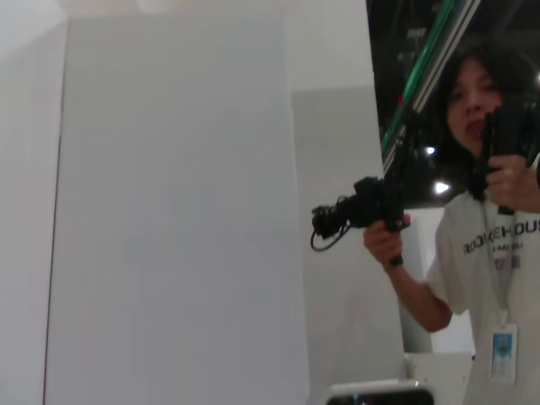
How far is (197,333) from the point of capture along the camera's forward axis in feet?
2.578

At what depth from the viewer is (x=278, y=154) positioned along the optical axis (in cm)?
86.1

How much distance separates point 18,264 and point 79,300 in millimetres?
117

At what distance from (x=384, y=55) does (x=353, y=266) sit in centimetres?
446.4

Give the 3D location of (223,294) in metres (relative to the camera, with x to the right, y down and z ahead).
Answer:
(-0.064, 0.140, 0.801)

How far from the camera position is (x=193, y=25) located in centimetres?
92.2

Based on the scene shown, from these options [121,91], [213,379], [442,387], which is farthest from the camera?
[442,387]

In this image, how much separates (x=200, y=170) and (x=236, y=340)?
10.97 inches

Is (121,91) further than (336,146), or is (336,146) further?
(336,146)

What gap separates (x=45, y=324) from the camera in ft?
2.571

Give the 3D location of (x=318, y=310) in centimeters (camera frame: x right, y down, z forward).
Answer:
(19.5, 38.4, 186.2)

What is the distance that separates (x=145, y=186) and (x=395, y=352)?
1.287 metres

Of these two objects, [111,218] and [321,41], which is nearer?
[111,218]

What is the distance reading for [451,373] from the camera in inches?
66.70

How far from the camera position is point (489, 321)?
100.4 cm

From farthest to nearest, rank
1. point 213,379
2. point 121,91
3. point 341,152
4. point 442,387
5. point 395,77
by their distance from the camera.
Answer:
point 395,77 → point 341,152 → point 442,387 → point 121,91 → point 213,379

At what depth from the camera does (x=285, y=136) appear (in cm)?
87.1

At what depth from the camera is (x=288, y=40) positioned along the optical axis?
215.8 cm

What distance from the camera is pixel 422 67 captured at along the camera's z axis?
4.881 m

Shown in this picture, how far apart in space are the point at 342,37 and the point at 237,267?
62.55 inches

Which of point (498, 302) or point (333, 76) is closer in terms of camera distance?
point (498, 302)

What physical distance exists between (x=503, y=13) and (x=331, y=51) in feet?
12.030

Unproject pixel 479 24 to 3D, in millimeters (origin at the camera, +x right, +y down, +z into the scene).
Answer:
(2094, -1765, 5057)
